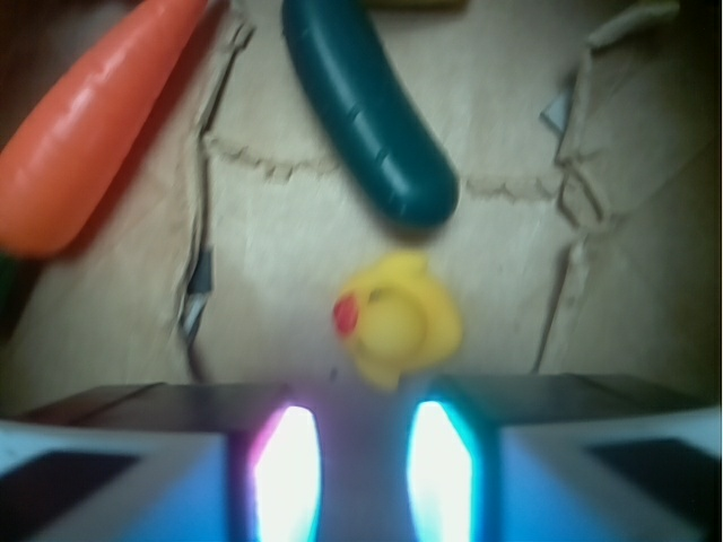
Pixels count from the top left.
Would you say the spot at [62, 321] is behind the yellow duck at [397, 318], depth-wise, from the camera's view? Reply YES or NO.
YES.
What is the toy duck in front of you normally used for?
It is normally used as a plaything, often in the bath.
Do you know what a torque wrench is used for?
It is used to tighten bolts or nuts to a set torque.
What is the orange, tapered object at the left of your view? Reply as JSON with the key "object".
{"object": "toy carrot"}
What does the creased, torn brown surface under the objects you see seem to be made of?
Cardboard
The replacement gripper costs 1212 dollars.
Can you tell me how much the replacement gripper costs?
1212 dollars
